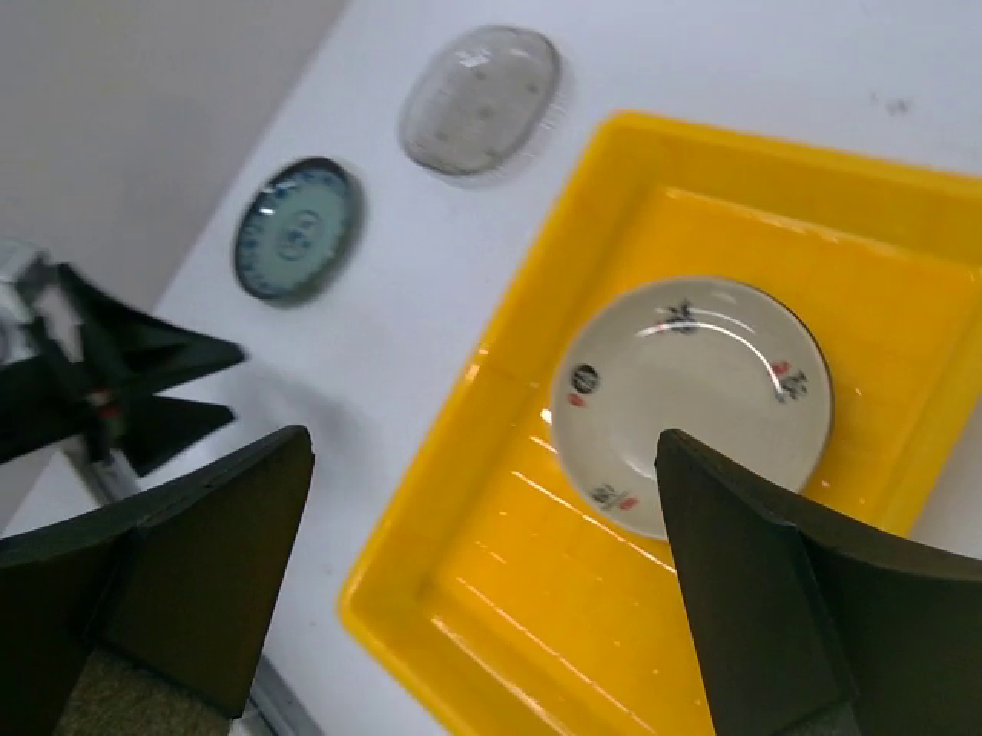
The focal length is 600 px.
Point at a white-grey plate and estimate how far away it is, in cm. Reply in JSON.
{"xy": [481, 98], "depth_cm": 52.7}
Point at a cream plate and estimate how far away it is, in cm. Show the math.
Position in the image: (691, 402)
Opposite edges: (555, 450), (819, 350)
Apparent span = sqrt((819 - 555)**2 + (450 - 350)**2) = 282 px
Physical span ~ 15.3 cm
Depth = focal length * physical span / apparent span = 600 * 15.3 / 282 = 32.6 cm
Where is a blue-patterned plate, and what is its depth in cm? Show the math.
Position in the image: (299, 230)
Opposite edges: (251, 295), (337, 166)
Apparent span = sqrt((337 - 251)**2 + (295 - 166)**2) = 155 px
Physical span ~ 14.8 cm
Depth = focal length * physical span / apparent span = 600 * 14.8 / 155 = 57.3 cm
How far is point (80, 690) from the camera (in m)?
0.07
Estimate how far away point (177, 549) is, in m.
0.09
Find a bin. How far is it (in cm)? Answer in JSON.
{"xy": [614, 614], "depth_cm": 35.2}
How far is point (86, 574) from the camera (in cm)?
7.0
